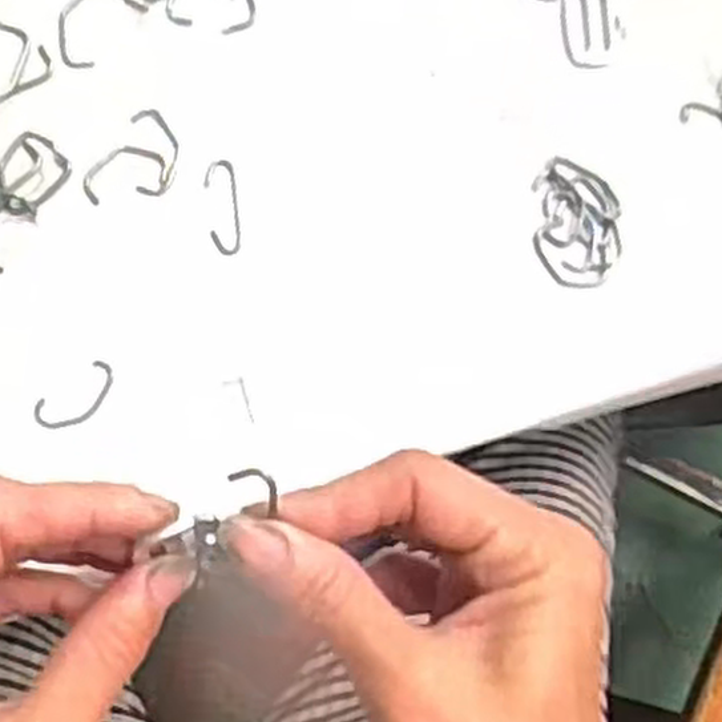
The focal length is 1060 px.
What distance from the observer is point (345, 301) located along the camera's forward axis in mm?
399

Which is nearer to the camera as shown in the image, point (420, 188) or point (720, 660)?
point (420, 188)

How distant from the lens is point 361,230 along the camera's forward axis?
405 mm

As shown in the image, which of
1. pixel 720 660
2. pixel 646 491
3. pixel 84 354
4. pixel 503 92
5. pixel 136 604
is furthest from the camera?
pixel 646 491

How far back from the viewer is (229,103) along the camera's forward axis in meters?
0.405

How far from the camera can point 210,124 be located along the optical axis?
402 millimetres

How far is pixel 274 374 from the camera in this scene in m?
0.392

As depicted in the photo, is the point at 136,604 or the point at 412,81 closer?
the point at 136,604

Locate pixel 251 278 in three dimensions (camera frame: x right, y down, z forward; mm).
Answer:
(-41, -31, 397)

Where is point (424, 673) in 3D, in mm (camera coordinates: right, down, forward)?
(14, 70, 236)

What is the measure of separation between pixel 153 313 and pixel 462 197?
12.6 cm

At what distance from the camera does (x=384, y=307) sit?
0.400 metres

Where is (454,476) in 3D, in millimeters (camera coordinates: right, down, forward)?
(23, 28, 259)

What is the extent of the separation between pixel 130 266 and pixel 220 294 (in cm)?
3.4

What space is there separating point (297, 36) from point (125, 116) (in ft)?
0.241

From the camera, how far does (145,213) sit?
1.292 ft

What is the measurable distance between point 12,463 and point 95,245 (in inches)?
3.33

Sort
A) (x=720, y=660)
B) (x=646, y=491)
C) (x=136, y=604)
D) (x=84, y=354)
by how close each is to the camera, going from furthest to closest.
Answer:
(x=646, y=491) → (x=720, y=660) → (x=84, y=354) → (x=136, y=604)

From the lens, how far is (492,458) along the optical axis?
23.84 inches

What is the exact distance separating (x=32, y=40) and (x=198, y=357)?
0.134 metres

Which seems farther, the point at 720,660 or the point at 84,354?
the point at 720,660

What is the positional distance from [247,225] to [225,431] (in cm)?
7.8

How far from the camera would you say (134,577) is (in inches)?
9.96
